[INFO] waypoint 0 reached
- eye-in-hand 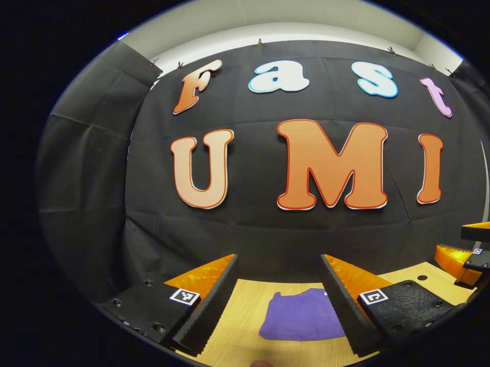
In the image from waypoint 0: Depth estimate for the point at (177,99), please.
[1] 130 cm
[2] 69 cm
[2]
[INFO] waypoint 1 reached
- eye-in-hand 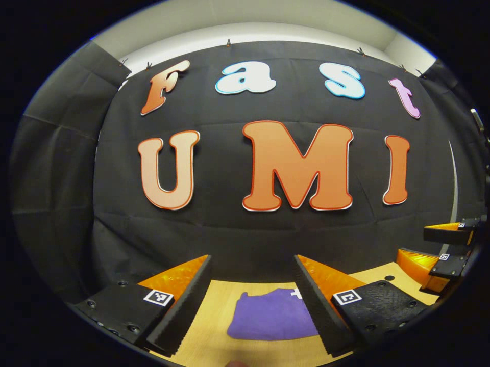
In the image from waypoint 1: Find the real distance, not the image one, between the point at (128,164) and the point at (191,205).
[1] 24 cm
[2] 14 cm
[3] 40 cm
[3]
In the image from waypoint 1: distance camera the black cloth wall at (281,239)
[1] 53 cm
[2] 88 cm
[1]
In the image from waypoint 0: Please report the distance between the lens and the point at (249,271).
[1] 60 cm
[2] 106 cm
[1]
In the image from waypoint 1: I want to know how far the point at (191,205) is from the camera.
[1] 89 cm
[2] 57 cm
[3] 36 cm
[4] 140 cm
[2]
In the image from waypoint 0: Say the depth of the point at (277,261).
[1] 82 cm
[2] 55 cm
[2]
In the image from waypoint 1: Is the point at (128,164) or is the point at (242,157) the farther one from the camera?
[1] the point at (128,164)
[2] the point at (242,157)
[1]
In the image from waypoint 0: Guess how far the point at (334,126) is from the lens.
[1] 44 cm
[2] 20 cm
[1]
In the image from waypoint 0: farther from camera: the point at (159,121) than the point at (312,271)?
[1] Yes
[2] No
[1]
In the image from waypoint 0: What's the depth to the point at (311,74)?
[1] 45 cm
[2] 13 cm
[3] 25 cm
[1]
